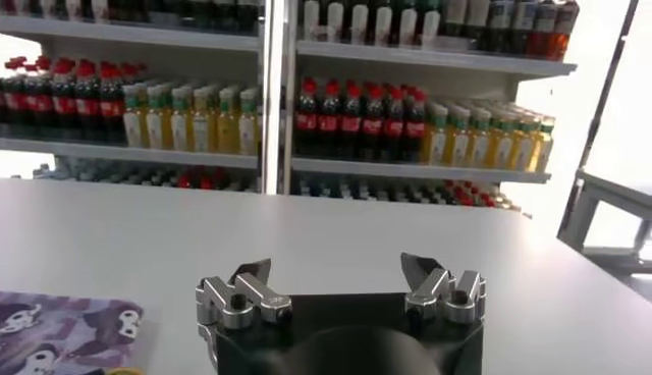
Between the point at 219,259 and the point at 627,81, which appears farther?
the point at 627,81

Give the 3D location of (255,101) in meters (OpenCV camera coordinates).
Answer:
(-0.236, -0.284, 1.064)

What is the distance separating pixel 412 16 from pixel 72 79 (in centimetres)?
106.2

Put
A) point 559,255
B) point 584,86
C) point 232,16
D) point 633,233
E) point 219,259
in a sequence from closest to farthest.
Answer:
point 219,259, point 559,255, point 232,16, point 584,86, point 633,233

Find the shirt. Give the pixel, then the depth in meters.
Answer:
(64, 332), 0.251 meters

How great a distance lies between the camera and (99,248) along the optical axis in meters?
0.379

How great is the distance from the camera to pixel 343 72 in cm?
134.0

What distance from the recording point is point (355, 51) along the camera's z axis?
1008mm

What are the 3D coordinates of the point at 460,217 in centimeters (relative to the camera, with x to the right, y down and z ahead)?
(20.9, 4.2, 53.9)

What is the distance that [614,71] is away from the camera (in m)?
0.940

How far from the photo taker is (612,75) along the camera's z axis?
37.01 inches

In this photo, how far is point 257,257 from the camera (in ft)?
1.268

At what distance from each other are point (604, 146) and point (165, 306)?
2250 mm

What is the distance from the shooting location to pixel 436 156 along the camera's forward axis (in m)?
1.117

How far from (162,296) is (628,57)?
2.233 meters

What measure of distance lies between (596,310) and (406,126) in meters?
0.819

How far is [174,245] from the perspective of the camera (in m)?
0.397

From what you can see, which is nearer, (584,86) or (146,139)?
(146,139)
